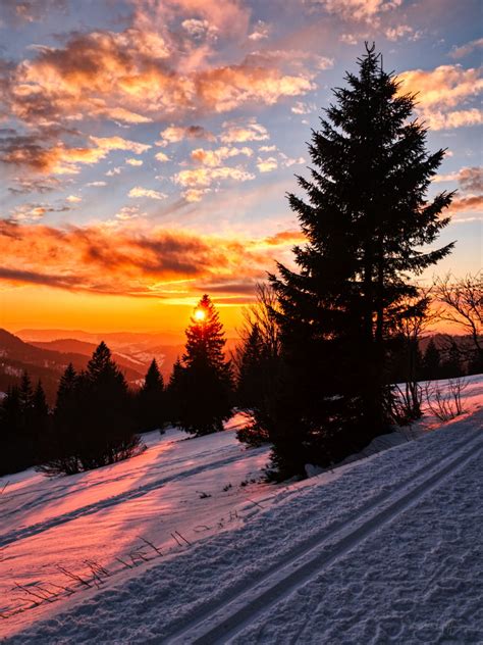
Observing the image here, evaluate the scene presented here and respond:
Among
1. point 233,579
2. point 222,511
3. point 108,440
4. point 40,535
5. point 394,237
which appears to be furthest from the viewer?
point 108,440

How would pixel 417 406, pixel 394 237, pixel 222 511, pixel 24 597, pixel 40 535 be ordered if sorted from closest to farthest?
pixel 24 597 → pixel 222 511 → pixel 40 535 → pixel 394 237 → pixel 417 406

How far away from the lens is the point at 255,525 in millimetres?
5145

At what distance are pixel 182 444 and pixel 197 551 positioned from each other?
2234 cm

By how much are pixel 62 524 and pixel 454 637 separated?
1032cm

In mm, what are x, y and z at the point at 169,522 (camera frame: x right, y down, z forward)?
(-1462, 4054, 8117)

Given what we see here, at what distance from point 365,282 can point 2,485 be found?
1381 inches

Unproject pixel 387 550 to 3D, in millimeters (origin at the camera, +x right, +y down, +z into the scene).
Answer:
(1497, 2331, 4082)

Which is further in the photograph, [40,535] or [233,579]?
[40,535]

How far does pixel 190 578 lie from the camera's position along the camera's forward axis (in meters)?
3.96

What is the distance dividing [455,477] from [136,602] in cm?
489

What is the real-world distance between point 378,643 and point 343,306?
30.3 ft

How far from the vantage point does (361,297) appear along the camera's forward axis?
37.3 feet

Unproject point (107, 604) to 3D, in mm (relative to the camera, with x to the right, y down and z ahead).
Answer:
(-1229, 2584, 3658)

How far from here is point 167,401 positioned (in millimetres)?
63969

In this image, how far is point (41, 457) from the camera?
28469 mm

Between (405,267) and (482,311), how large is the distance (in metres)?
7.06

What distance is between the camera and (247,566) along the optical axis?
400 cm

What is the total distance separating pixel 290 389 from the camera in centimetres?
1085

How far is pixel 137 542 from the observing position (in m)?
6.97

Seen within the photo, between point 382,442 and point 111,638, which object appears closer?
point 111,638

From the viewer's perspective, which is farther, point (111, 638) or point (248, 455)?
point (248, 455)

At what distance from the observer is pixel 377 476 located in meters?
6.57
